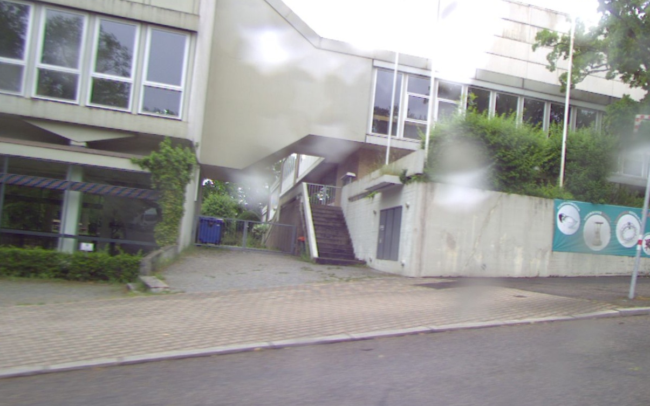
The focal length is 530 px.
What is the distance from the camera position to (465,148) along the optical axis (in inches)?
562

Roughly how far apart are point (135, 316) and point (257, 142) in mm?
15918

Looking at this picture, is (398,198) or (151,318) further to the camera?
(398,198)

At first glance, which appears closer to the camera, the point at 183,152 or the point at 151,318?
the point at 151,318

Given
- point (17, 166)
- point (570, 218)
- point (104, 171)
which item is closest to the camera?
point (570, 218)

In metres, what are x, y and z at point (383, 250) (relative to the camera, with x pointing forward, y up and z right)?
(16.02, -1.38, 1.81)

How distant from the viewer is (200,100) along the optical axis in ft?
70.5

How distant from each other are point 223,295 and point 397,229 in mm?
6533

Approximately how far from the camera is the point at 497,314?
8.03 meters

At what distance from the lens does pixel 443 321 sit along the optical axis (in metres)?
7.39

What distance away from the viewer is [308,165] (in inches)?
1329

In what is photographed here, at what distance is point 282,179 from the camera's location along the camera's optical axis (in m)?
50.4

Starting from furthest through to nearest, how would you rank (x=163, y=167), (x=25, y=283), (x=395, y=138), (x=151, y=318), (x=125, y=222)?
(x=395, y=138)
(x=125, y=222)
(x=163, y=167)
(x=25, y=283)
(x=151, y=318)

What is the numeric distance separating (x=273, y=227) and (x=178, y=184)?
55.8ft

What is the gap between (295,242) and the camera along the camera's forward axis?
75.4 feet

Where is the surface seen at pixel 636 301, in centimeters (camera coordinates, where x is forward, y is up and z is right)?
(929, -173, 574)

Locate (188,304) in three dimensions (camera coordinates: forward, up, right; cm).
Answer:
(846, -153, -212)

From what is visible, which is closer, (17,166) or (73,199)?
(73,199)

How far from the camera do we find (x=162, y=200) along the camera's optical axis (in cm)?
1689

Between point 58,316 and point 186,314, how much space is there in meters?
1.64

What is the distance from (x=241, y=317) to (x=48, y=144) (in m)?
11.7

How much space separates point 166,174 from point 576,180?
1238 cm

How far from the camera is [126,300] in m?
8.74
